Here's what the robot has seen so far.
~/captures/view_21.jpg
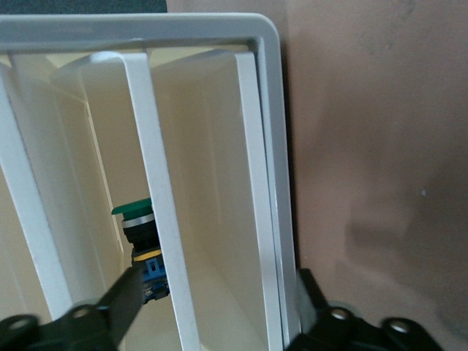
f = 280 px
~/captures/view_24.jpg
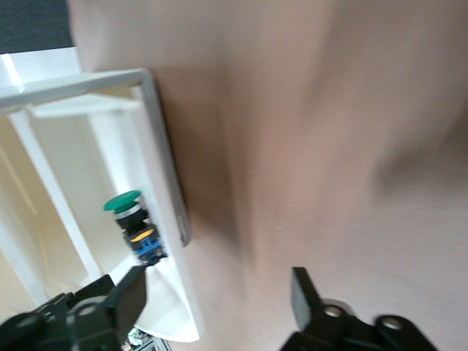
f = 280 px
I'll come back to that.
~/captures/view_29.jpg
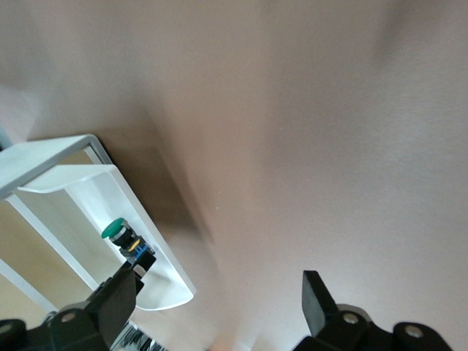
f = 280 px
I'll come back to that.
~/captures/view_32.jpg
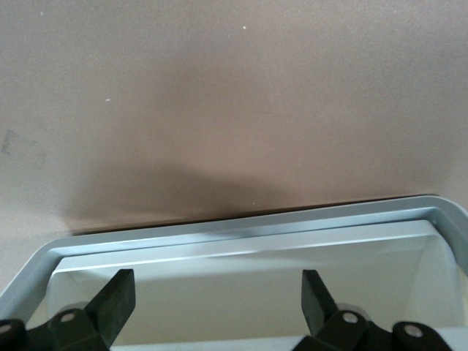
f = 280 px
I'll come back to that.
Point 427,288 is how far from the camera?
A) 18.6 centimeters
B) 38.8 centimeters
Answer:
A
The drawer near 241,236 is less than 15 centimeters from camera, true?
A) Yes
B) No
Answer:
B
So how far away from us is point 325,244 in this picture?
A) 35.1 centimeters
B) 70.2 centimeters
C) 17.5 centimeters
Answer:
C
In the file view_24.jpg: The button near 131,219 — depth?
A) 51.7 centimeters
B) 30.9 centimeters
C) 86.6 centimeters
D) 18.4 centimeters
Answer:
B
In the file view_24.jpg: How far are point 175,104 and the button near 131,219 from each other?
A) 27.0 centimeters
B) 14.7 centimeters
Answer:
B
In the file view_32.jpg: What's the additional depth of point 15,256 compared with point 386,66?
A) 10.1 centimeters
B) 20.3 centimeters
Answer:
A
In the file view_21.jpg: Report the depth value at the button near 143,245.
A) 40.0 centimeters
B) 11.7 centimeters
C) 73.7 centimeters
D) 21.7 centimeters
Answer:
D
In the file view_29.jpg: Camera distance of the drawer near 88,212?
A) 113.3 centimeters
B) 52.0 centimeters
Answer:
B
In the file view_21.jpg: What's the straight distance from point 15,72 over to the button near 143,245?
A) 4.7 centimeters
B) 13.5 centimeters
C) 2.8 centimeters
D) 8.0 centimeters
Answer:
B
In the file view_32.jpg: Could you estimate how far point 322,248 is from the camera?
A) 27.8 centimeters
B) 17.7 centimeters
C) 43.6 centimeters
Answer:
B
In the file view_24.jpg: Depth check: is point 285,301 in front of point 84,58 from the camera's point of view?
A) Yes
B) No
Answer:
A
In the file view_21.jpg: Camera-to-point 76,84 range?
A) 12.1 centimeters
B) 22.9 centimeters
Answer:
B
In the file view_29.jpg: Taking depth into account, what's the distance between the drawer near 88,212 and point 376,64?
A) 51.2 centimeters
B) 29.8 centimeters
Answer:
A
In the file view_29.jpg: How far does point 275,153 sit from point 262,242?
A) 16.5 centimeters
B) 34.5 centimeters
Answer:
A
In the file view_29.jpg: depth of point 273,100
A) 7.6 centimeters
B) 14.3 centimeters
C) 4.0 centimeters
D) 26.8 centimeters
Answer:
D
